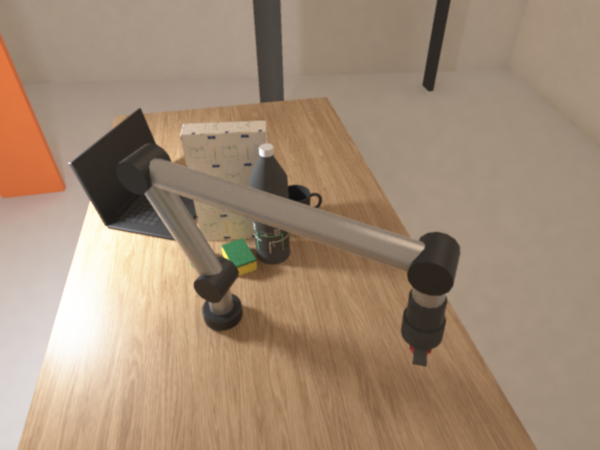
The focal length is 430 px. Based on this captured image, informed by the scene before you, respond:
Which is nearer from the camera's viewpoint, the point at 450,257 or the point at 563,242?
the point at 450,257

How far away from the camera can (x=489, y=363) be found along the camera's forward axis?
178.6cm

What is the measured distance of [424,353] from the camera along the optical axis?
71.4cm

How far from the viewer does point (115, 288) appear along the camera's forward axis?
1042mm

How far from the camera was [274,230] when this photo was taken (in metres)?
1.03

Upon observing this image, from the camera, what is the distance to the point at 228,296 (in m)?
0.91

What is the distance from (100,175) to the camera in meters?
1.18

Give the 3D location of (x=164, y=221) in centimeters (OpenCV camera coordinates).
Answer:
(-25.2, -0.6, 80.9)

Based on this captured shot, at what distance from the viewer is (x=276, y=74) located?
6.851 feet

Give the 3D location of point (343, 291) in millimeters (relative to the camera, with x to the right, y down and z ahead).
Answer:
(102, 157, 1027)

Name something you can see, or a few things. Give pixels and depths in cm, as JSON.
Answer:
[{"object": "sponge", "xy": [240, 256], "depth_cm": 107.3}, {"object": "bottle", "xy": [275, 184], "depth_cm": 95.1}]

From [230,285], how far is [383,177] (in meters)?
2.12

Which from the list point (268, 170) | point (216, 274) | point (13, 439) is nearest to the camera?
point (216, 274)

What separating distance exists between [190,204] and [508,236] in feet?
6.06

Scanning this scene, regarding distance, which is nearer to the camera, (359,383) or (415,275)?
(415,275)

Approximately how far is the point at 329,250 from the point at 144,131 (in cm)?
69.6

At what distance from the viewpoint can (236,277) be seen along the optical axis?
910 millimetres

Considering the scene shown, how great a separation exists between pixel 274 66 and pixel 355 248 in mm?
1660
